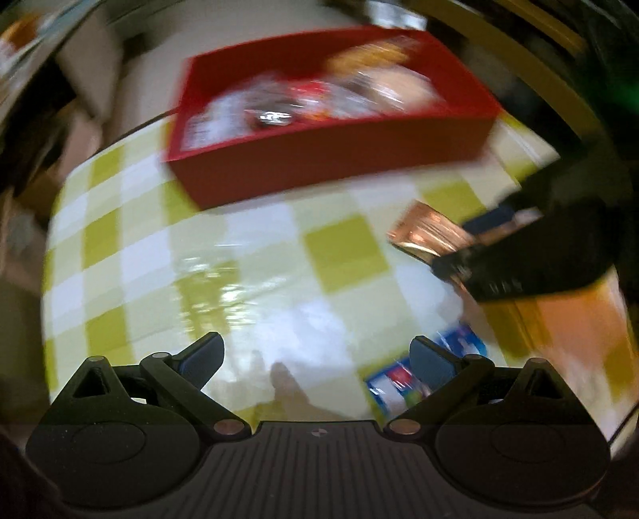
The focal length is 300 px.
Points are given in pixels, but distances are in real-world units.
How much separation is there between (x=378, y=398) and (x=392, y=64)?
0.299 meters

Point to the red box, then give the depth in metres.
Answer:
(328, 160), 0.220 metres

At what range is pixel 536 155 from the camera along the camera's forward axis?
0.911 ft

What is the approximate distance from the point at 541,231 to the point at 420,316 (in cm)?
11.5

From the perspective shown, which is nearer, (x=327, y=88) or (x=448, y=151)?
(x=448, y=151)

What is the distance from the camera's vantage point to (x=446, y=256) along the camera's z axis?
0.184 meters

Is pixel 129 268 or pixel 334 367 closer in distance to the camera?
pixel 334 367

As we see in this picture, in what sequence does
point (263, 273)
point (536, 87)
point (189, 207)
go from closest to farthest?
point (263, 273), point (189, 207), point (536, 87)

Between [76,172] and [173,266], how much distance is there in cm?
25.2

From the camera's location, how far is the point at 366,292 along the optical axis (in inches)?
8.42

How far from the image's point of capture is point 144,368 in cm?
8.1

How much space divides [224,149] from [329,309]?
13.6 centimetres

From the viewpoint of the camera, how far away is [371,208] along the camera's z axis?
239mm

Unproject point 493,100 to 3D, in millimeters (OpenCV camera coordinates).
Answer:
(152, -148, 195)

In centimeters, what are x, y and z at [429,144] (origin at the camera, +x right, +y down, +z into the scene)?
(9.1, -10.3, 21.8)

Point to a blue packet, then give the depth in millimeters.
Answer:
(393, 383), 186 millimeters

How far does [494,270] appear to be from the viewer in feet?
0.435

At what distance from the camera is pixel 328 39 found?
0.265 meters

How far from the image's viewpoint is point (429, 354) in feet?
0.370
